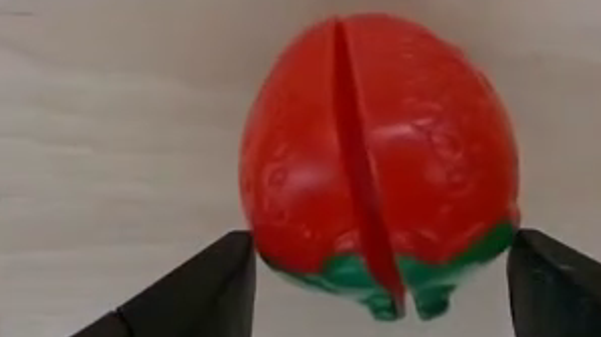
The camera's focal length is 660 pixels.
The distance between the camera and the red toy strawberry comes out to 3.4 inches.
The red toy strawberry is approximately 1.6 inches in width.
